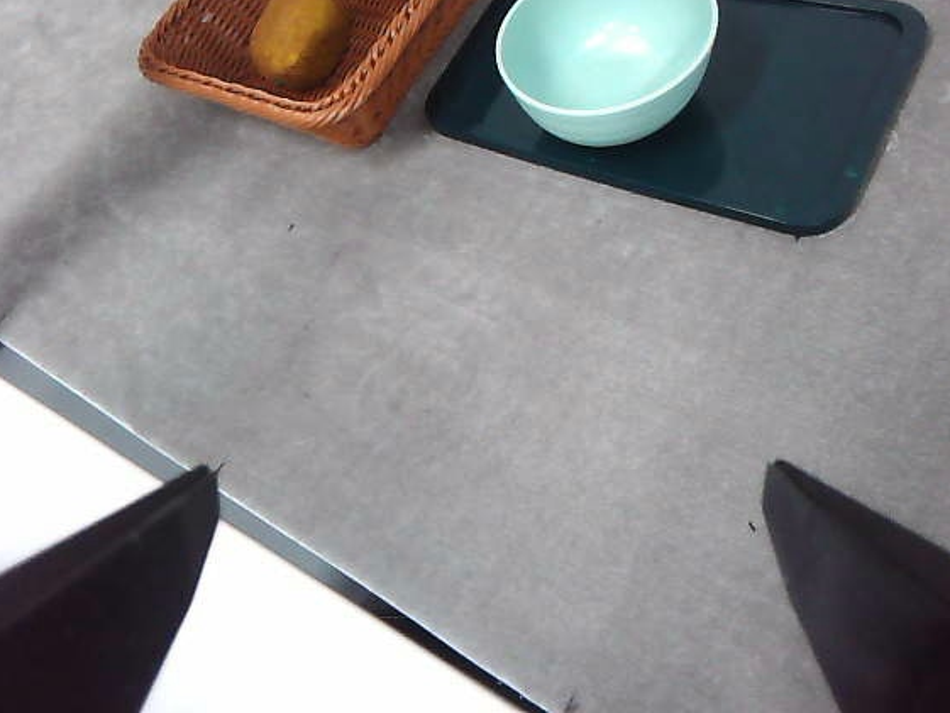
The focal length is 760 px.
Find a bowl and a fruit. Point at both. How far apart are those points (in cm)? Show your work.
Bowl: at (603, 48), depth ≈ 46.9 cm
Fruit: at (302, 31), depth ≈ 50.2 cm
Difference across the image ≈ 19.4 cm
Depth difference = 50.2 - 46.9 = 3.3 cm
Distance = sqrt(difference across the image^2 + depth difference^2) = sqrt(19.4^2 + 3.3^2) = 19.7 cm
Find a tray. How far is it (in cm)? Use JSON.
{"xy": [776, 141], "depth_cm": 41.9}
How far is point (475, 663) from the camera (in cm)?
33.5
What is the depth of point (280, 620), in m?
0.367
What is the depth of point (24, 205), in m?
0.563
